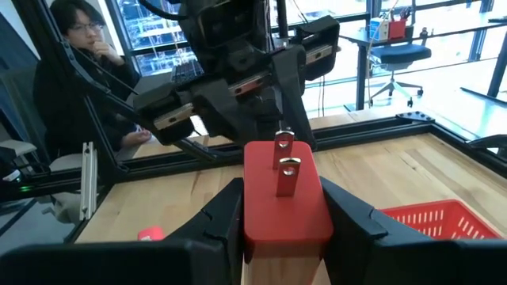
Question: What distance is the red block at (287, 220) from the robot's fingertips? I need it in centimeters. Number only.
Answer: 3.1

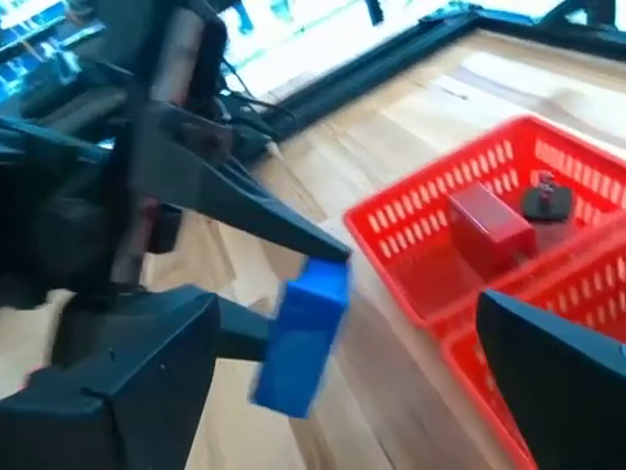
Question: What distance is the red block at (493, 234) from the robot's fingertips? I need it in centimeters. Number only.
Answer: 17.1

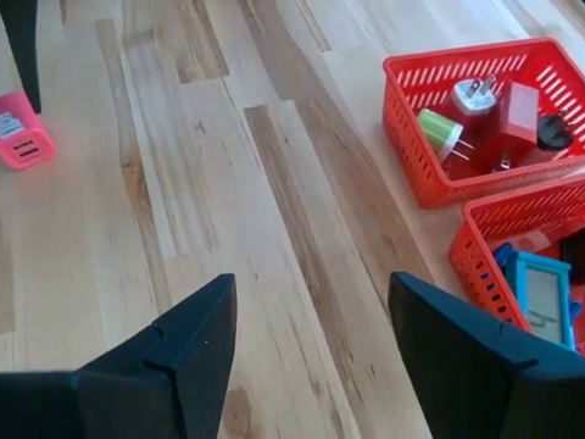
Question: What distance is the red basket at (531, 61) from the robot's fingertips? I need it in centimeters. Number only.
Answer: 32.8

